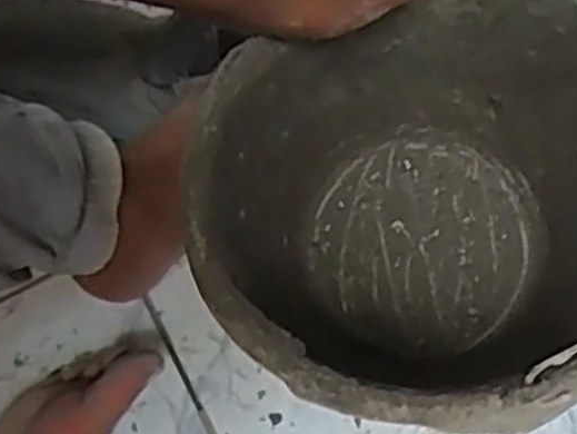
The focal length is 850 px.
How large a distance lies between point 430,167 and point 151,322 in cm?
20.8

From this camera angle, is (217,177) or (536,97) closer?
(217,177)

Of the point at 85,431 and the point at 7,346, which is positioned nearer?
the point at 85,431

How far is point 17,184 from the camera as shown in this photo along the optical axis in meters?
0.415

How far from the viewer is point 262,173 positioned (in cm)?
46.1

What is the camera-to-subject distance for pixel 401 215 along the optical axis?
1.808 feet

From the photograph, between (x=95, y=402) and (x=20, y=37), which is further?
(x=20, y=37)

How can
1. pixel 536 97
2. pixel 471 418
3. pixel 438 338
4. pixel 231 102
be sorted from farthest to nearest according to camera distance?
1. pixel 438 338
2. pixel 536 97
3. pixel 231 102
4. pixel 471 418

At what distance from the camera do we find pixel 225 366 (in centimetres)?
54.8

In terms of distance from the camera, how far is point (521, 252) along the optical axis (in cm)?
53.5

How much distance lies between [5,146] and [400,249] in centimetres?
25.1

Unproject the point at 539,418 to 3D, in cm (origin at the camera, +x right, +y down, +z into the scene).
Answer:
(10.9, 8.8, 36.3)

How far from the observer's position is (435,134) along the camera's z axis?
0.553 meters

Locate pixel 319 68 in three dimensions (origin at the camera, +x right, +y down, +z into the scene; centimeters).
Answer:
(1.7, -7.9, 45.3)

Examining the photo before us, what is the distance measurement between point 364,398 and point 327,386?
17mm

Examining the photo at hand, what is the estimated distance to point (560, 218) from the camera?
1.705ft

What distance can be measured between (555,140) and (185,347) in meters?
0.267

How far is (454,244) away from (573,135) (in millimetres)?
108

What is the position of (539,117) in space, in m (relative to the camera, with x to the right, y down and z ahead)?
(0.148, -0.059, 0.489)

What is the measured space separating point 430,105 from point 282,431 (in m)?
0.221

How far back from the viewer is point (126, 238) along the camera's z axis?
52.7 cm

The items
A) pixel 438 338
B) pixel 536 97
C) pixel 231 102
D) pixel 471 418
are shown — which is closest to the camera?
pixel 471 418

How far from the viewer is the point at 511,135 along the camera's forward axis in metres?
0.520
